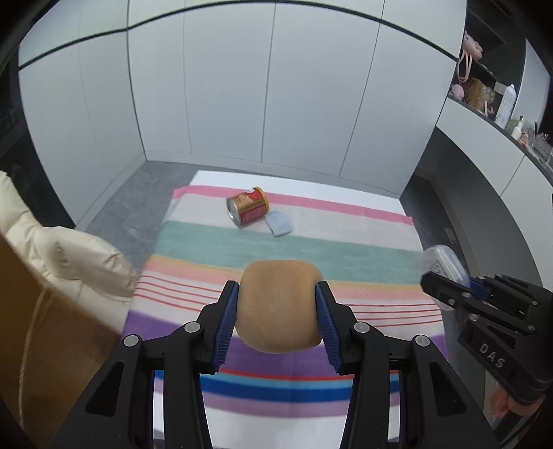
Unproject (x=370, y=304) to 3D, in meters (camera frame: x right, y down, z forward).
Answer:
(0.157, 0.117, 0.311)

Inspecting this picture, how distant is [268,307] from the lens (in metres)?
0.108

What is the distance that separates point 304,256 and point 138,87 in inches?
55.00

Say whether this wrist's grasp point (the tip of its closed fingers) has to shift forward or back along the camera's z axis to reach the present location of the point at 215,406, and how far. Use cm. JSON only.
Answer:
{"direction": "forward", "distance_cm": 6.5}

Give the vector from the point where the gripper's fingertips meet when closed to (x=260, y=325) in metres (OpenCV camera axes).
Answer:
(-0.007, 0.013, -0.028)

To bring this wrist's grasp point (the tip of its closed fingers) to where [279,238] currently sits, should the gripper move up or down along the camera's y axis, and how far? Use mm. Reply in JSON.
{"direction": "up", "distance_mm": 25}

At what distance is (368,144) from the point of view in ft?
3.232

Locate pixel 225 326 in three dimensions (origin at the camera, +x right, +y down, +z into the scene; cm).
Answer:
(-2.1, 4.0, 8.4)

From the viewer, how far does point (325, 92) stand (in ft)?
2.713

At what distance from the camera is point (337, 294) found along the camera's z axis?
32.0 cm

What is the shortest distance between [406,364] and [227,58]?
3.845 ft

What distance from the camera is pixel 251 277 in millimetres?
122

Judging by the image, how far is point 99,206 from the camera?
948mm

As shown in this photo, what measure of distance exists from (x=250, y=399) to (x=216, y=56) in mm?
1235

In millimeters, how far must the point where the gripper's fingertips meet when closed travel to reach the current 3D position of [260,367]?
180

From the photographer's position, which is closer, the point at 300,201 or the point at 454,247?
the point at 300,201

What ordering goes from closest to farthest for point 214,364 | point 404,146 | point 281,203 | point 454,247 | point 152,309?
point 214,364 → point 152,309 → point 281,203 → point 404,146 → point 454,247

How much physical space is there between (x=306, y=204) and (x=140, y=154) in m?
1.384

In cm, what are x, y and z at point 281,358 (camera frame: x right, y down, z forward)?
(0.9, 16.9, 25.0)

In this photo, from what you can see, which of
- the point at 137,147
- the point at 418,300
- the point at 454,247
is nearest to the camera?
the point at 418,300

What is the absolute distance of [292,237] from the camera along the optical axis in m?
0.386

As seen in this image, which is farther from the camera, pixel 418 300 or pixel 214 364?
pixel 418 300

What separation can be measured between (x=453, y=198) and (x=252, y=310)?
180.6cm

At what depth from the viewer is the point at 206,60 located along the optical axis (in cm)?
76.5

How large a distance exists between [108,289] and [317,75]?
3.554 ft

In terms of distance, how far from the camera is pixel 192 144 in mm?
1176

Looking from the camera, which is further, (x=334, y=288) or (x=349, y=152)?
(x=349, y=152)
